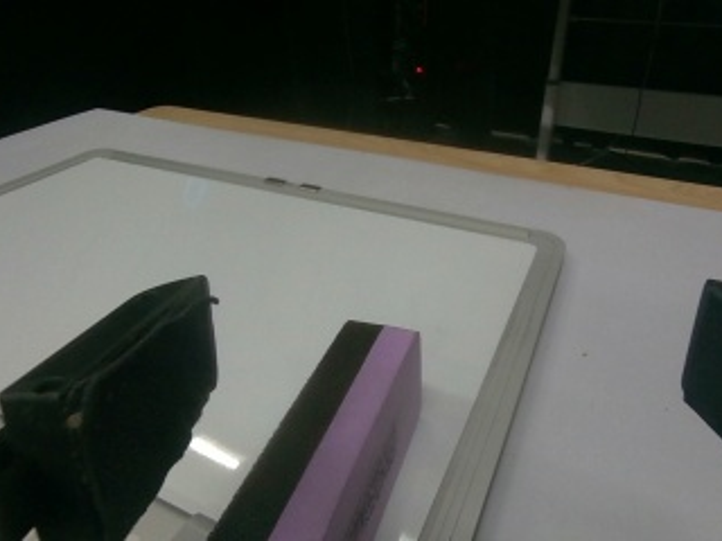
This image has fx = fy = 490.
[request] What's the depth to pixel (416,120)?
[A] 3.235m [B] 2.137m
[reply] B
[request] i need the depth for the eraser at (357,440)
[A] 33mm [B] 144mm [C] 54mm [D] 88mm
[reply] B
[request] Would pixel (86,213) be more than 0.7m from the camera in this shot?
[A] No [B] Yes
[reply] A
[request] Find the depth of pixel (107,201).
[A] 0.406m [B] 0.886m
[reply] A
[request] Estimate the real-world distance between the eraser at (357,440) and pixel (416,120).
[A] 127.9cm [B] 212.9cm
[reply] B
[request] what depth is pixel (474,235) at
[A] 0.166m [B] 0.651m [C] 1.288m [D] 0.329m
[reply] D
